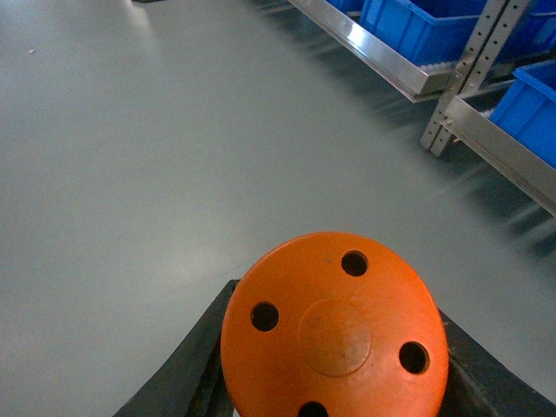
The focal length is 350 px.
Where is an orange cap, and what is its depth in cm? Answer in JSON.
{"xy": [333, 330], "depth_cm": 6.8}
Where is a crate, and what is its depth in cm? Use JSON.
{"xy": [526, 112], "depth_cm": 94.2}
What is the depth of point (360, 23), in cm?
134.3
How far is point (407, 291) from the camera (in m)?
0.072
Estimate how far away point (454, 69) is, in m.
1.173
